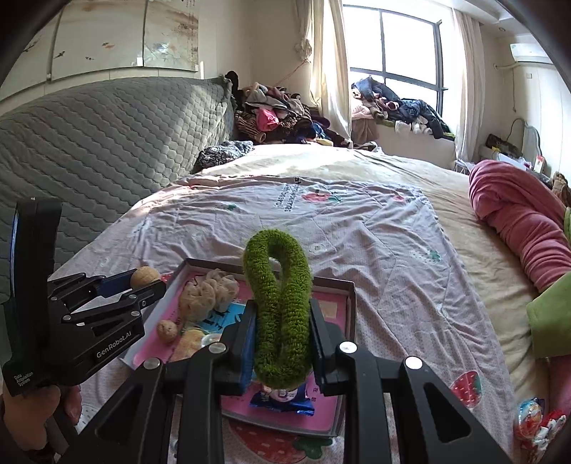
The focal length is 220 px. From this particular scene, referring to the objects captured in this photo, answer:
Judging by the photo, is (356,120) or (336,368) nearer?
(336,368)

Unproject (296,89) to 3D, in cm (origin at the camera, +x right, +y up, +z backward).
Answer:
(13.6, 174.5, -192.1)

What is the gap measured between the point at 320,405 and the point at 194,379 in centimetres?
21.8

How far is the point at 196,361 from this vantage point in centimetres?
6.5

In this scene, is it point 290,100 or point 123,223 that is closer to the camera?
point 123,223

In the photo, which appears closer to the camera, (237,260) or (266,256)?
(266,256)

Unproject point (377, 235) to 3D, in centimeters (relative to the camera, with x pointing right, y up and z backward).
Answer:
(21.2, 3.3, -46.3)

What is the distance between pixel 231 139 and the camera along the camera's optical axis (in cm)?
141.6

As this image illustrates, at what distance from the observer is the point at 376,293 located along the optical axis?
13.32 inches

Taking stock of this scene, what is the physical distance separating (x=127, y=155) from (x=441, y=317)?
107.8cm

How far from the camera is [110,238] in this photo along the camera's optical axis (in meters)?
0.485

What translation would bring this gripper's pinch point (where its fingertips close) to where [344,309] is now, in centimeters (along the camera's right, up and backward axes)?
(9.2, -5.5, -18.6)

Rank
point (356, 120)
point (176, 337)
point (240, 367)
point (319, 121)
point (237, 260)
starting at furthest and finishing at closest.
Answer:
1. point (356, 120)
2. point (319, 121)
3. point (237, 260)
4. point (176, 337)
5. point (240, 367)

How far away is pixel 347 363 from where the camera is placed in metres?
0.068

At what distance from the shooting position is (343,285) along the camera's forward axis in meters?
0.331

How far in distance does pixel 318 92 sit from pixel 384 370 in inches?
100.09

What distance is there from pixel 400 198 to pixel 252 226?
0.482 m

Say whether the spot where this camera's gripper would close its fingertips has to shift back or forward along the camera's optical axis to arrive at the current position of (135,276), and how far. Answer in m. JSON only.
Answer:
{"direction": "forward", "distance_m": 0.051}

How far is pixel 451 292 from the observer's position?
1.048 feet

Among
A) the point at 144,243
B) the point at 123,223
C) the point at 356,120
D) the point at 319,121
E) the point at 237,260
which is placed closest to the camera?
the point at 237,260

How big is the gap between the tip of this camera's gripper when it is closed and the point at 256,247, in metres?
0.042

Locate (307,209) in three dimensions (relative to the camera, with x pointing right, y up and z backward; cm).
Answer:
(6.3, 10.7, -57.1)

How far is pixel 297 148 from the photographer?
50.52 inches

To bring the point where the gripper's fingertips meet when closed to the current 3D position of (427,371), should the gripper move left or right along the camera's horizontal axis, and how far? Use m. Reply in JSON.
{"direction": "right", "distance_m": 0.048}

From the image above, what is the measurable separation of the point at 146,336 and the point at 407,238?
0.555 meters

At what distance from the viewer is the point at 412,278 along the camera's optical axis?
35.5 cm

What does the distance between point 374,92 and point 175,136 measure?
2.423m
